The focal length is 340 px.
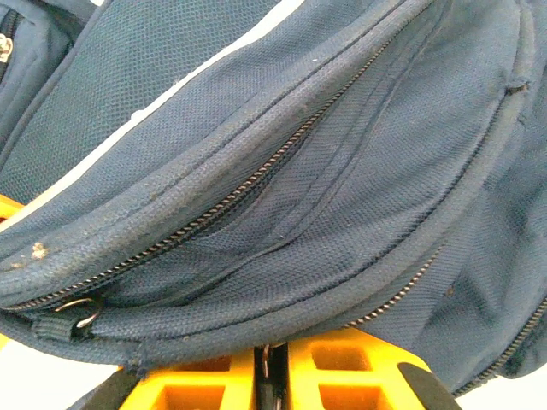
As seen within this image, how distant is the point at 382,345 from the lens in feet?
0.228

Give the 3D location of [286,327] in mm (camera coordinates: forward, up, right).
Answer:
(68, -25, 2)

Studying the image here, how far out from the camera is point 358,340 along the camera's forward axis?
0.071 metres

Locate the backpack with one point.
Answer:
(282, 153)

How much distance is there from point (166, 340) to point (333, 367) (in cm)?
3.6

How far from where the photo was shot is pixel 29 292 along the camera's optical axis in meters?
0.067

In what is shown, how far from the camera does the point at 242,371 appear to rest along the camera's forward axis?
0.199 feet

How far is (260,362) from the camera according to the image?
70 millimetres

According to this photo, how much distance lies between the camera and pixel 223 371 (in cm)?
6.3

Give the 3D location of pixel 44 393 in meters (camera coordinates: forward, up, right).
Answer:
(0.099, -0.057, -0.069)

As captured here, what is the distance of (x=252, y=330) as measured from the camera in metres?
0.066

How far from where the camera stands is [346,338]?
7.2 centimetres
